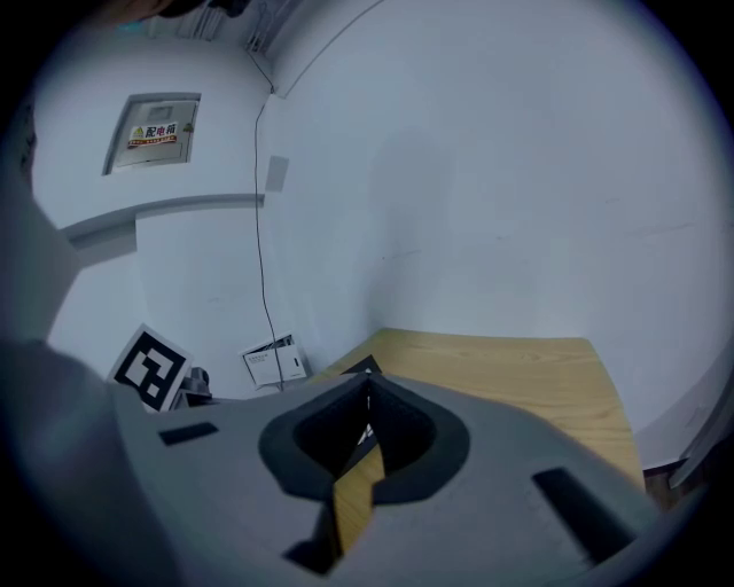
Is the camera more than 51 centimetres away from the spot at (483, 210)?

no

